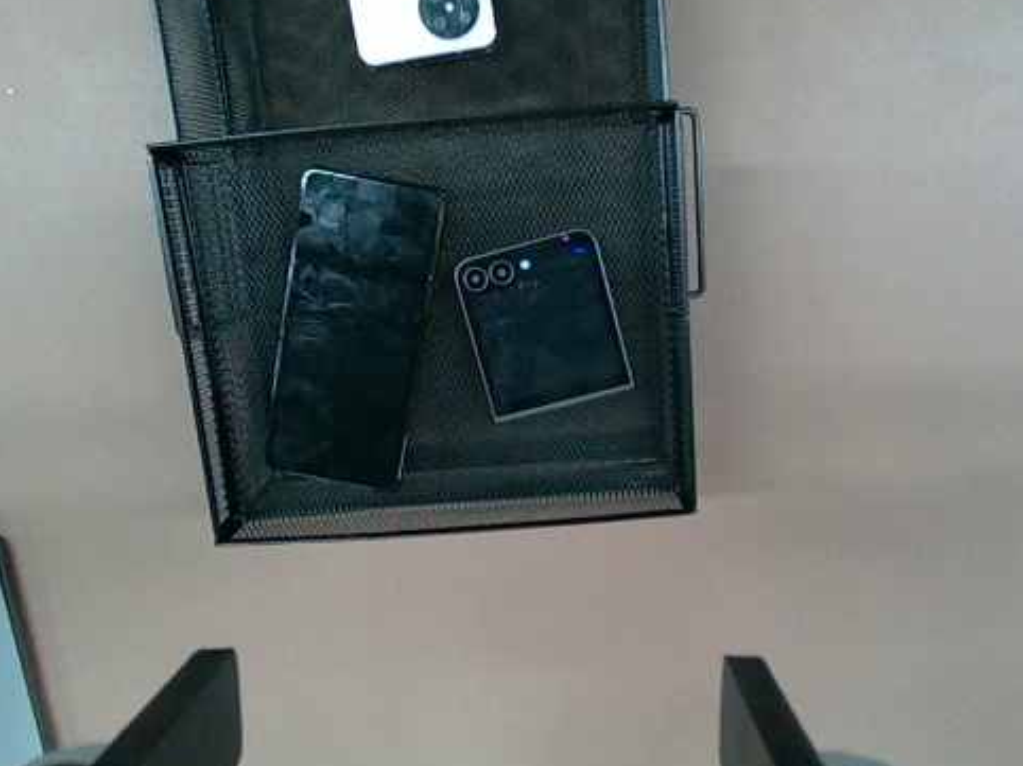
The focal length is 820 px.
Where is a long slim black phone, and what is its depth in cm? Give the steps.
Pixel: (370, 234)
Endpoints: (330, 478), (376, 180)
Size in pixels = sqrt((376 - 330)^2 + (478 - 180)^2) = 302 px
Real size ≈ 15.2 cm
Depth = focal length * real size / size in pixels = 820 * 15.2 / 302 = 41.3 cm
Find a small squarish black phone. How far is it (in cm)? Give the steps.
Pixel: (540, 308)
Endpoints: (521, 245), (564, 405)
Size in pixels = sqrt((564 - 521)^2 + (405 - 245)^2) = 166 px
Real size ≈ 8.1 cm
Depth = focal length * real size / size in pixels = 820 * 8.1 / 166 = 40.0 cm
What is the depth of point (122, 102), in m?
0.521
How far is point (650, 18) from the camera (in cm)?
45.1
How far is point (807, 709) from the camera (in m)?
0.601
